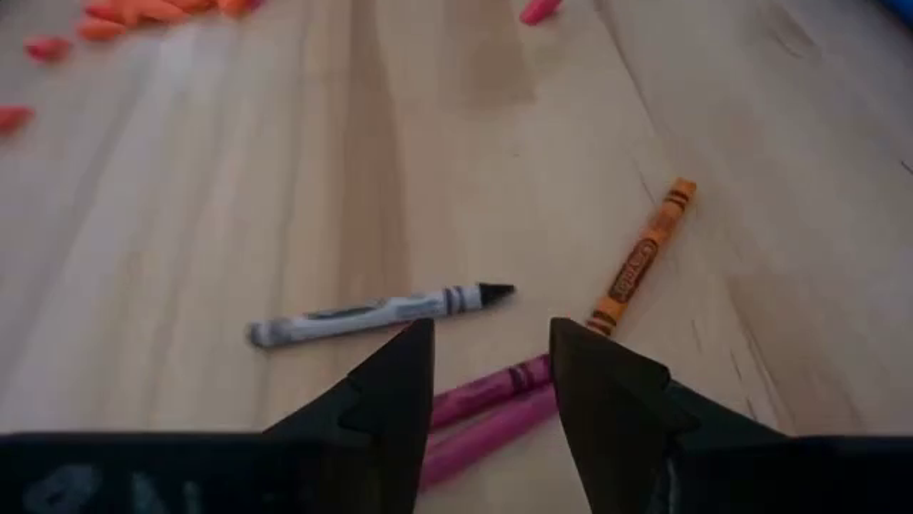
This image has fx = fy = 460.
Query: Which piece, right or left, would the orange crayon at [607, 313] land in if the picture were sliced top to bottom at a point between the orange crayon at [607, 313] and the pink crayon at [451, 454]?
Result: right
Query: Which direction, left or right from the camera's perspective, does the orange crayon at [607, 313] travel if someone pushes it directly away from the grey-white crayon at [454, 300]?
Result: right
